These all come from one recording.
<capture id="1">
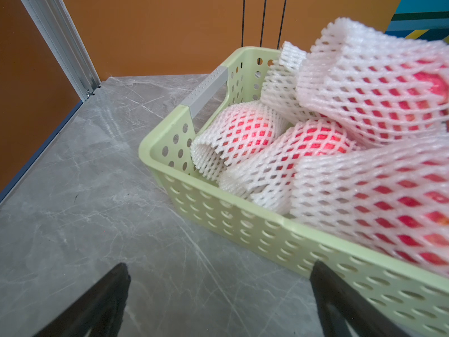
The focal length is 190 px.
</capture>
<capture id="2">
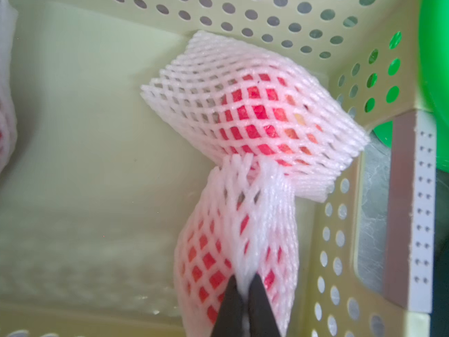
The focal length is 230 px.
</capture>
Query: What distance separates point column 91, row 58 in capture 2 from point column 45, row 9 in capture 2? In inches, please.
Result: I get 1.8 in.
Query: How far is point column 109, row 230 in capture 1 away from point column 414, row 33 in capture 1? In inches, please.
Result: Estimated: 23.7 in.
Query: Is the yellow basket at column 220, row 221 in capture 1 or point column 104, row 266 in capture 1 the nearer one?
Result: Closer: the yellow basket at column 220, row 221 in capture 1
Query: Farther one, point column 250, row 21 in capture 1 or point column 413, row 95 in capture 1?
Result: Point column 250, row 21 in capture 1 is more distant.
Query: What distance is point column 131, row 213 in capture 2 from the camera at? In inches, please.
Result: Close to 6.4 in.
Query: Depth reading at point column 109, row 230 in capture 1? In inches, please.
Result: Approximately 7.1 in.
